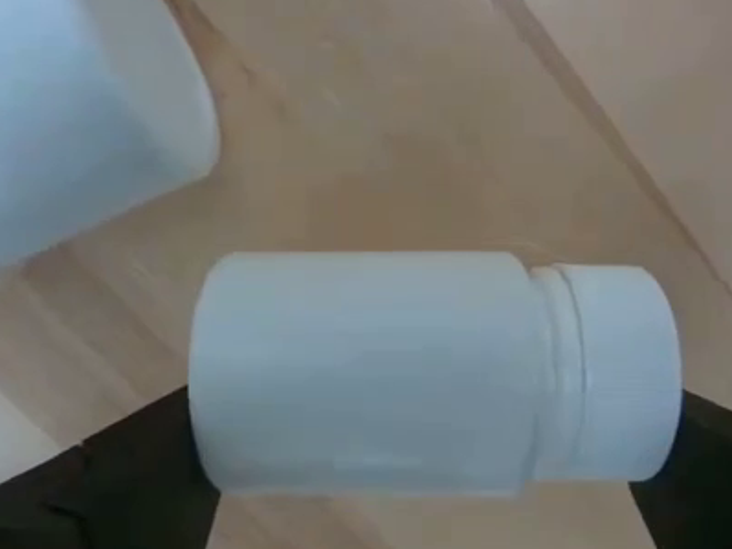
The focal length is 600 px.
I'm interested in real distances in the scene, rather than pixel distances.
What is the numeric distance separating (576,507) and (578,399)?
0.061 metres

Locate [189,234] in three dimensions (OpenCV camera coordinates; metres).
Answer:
(-0.035, -0.008, 0.118)

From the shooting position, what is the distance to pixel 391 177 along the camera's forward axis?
4.44 inches

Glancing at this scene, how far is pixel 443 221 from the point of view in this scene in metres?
0.114

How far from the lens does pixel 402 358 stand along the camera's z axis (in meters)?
0.081

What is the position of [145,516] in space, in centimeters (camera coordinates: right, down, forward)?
(-2.7, 3.0, 7.2)

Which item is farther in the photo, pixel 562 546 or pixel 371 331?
pixel 562 546

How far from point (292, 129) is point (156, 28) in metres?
0.029

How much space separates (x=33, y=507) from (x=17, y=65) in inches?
2.10

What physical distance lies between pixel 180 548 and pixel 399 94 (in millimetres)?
82

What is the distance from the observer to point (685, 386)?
0.120 m

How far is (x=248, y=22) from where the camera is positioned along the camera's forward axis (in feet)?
0.351

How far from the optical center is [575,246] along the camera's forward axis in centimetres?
11.4

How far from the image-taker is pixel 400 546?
13.5cm

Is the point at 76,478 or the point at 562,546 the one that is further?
the point at 562,546

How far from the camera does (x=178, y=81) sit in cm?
9.2

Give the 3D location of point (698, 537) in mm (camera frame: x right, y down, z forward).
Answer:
(45, 35, 78)

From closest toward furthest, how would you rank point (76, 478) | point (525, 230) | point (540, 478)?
point (76, 478)
point (540, 478)
point (525, 230)

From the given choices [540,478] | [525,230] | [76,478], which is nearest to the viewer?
[76,478]

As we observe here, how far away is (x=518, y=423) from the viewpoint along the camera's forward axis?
81 mm

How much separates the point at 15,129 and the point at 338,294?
0.047m

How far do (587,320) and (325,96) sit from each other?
0.061 meters

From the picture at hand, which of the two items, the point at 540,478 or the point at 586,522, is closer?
the point at 540,478
